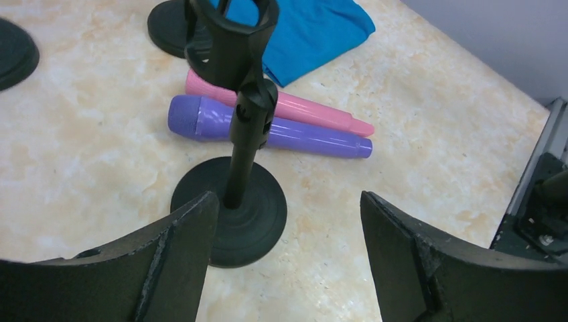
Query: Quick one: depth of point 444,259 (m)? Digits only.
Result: 0.071
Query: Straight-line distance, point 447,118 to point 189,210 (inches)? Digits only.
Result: 18.4
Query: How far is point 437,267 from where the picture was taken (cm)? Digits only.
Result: 7.4
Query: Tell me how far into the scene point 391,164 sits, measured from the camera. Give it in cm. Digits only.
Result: 38.1
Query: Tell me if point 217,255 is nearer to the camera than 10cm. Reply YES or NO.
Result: NO.
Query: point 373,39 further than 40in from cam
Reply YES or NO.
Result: NO.
